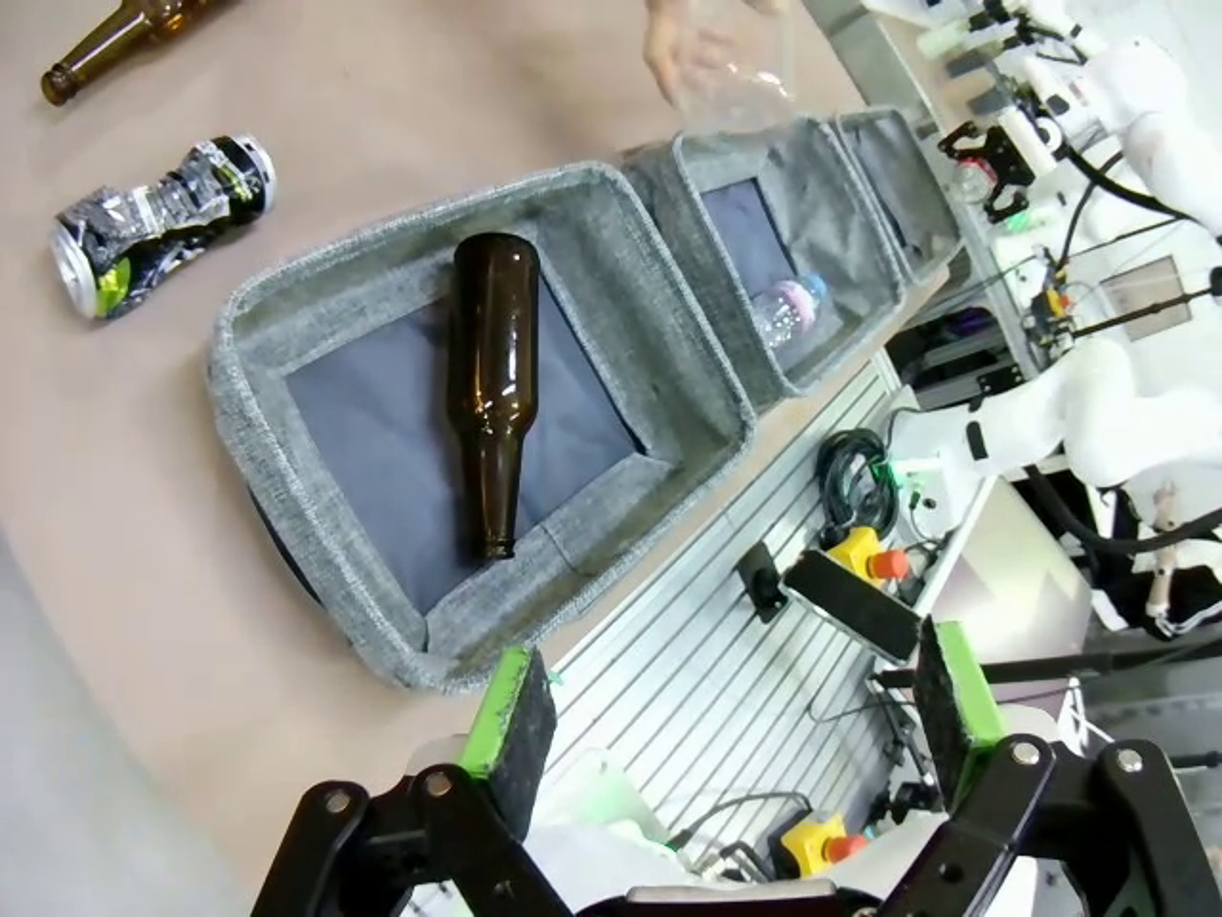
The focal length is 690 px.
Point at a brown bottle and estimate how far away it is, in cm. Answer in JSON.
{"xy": [493, 310], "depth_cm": 39.9}
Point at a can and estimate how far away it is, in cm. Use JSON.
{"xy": [121, 239], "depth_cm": 27.4}
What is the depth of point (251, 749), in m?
0.31
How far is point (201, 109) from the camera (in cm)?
34.2
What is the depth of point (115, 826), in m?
0.25
